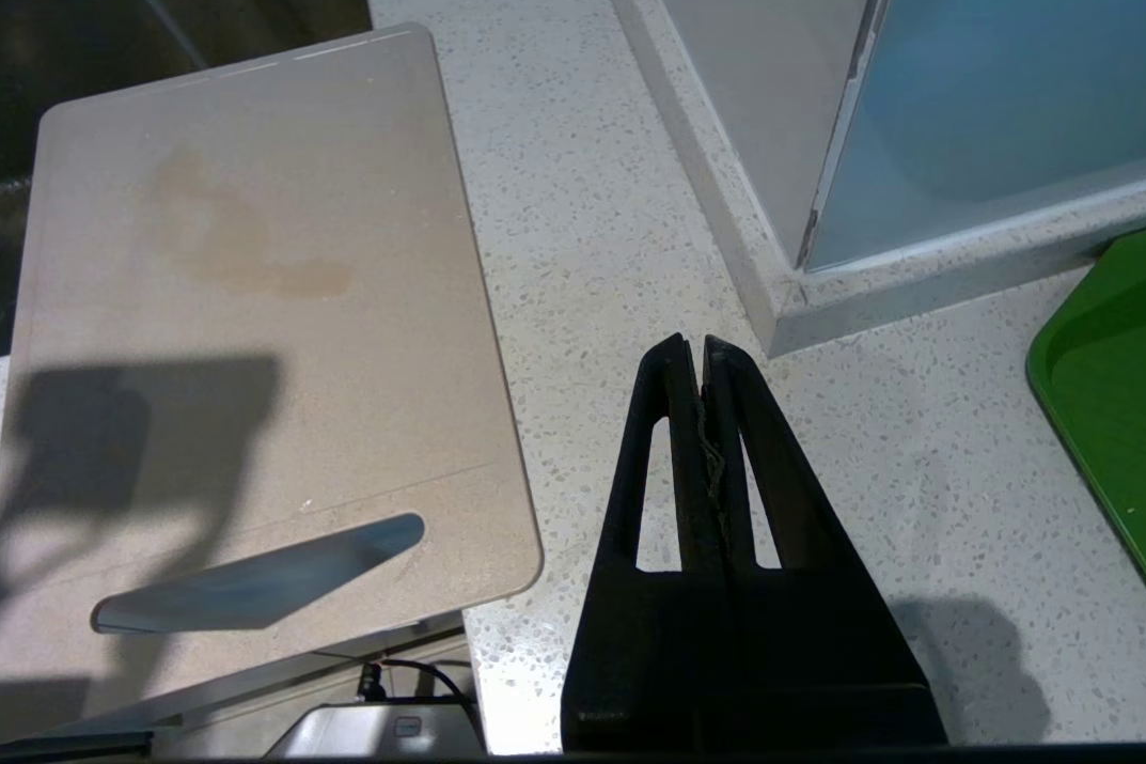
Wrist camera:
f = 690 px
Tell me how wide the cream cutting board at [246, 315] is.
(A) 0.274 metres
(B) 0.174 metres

A

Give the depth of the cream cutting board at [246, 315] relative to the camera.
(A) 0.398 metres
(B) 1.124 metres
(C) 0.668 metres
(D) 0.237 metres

A

